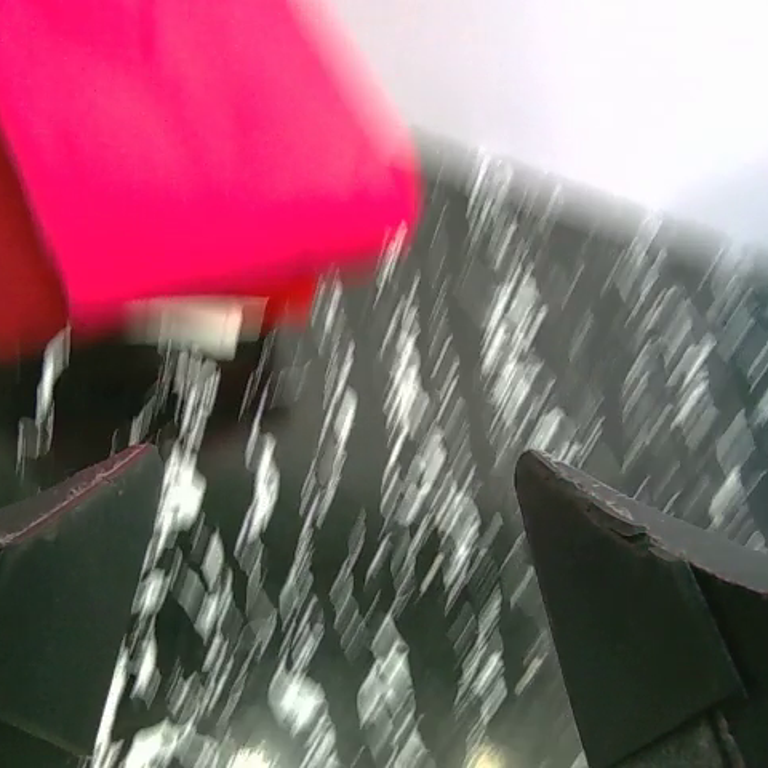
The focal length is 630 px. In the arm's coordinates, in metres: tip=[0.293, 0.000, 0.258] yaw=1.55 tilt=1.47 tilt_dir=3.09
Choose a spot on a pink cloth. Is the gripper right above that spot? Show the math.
Pink cloth: pixel (204, 144)
Where the gripper would land: (183, 659)
Offset right in the image ≈ -0.048 m (measured parallel to the ground, though from here the point appears right of the landing spot)
Offset up in the image ≈ 0.200 m
Image right, in the arm's axes = (cos(yaw), sin(yaw)) = (cos(1.55), sin(1.55)) = (0.021, 1.000)
Image up, in the arm's axes = (-sin(yaw), cos(yaw)) = (-1.000, 0.021)
Move = offset right × image right + offset up × image up = -0.048 × (0.021, 1.000) + 0.200 × (-1.000, 0.021) = (-0.201, -0.044) m
Goal = tip + move = (0.293, 0.000) + (-0.201, -0.044) = (0.092, -0.044) m
Distance to move = √((-0.201)² + (-0.044)²) = 0.206 m
Lined up (within 0.02 m)? 0.206 ≥ 0.02, so no
